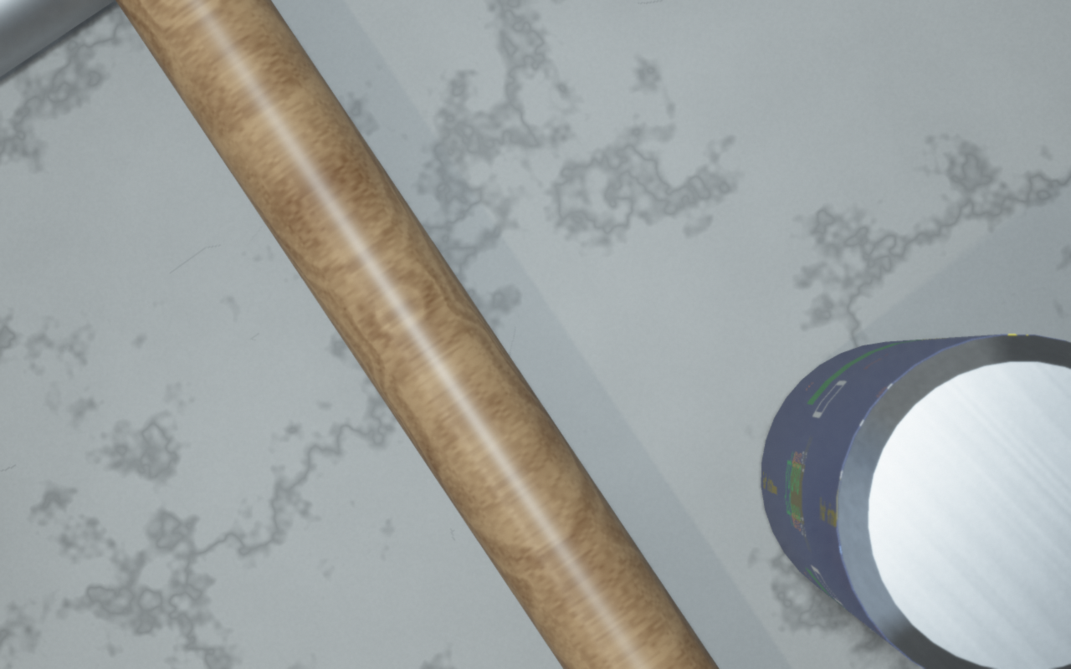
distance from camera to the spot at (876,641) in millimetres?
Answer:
500 millimetres
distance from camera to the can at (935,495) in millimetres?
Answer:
367 millimetres
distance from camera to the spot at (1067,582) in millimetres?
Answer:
367 millimetres
